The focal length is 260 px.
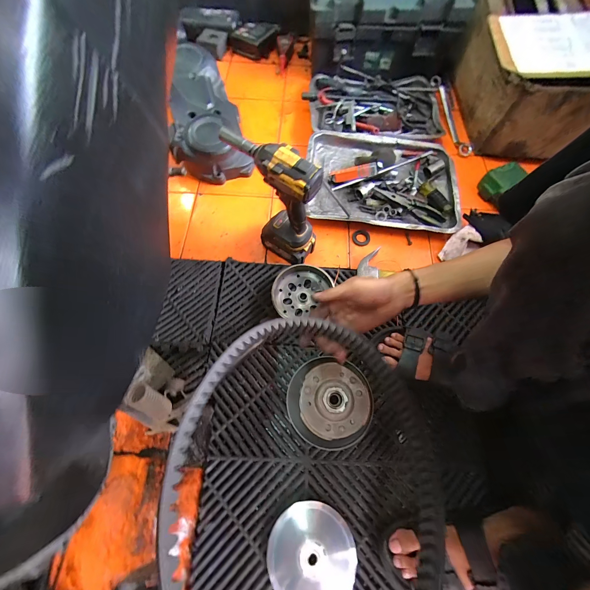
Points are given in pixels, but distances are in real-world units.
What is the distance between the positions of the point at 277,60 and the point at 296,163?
781 mm

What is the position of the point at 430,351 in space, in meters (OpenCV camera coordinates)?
(0.261, 0.108, 0.505)

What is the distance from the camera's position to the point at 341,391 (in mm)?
430

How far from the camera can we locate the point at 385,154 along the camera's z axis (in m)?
0.663

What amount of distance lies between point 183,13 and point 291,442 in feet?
4.380

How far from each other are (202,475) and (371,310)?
1.326ft

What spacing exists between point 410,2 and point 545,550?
1141 mm

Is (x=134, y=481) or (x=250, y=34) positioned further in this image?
(x=250, y=34)

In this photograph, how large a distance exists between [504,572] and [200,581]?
1.384 ft

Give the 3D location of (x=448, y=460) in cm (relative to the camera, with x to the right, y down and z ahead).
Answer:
(27.8, 30.0, 47.6)

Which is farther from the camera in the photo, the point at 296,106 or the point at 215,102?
the point at 296,106

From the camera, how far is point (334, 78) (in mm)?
773

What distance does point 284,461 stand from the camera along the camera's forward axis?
18.46 inches

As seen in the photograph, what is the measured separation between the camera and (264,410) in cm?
50.4

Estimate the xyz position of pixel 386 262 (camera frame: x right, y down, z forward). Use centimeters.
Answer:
(21.1, -7.4, 60.6)

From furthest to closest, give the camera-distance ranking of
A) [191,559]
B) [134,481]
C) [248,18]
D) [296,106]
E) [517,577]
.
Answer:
[248,18], [296,106], [134,481], [191,559], [517,577]

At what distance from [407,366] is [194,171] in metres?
0.684

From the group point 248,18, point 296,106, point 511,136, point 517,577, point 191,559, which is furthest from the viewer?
point 248,18

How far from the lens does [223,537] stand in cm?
42.0

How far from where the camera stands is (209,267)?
604 millimetres

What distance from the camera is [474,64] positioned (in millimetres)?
744

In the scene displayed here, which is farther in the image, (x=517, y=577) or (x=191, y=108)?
(x=191, y=108)

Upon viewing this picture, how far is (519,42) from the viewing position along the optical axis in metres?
0.622
